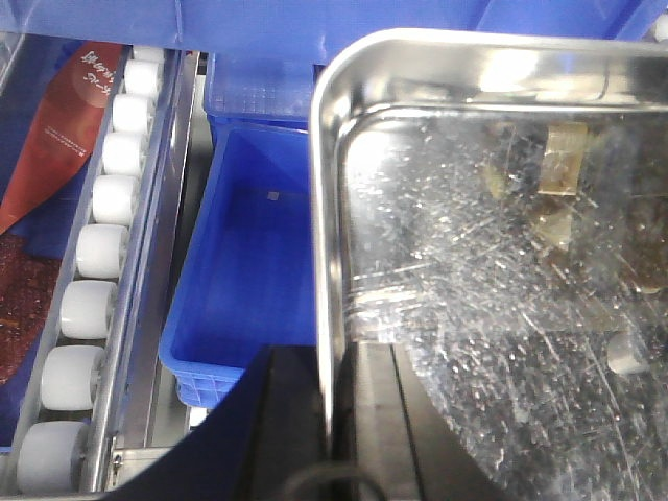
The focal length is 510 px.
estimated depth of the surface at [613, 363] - 17.8 cm
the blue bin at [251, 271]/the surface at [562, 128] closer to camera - the surface at [562, 128]
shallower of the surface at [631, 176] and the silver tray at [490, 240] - the silver tray at [490, 240]
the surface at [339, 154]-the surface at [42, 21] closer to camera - the surface at [339, 154]
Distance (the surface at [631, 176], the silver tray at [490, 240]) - 7.4 cm
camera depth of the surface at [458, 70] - 18.9 cm
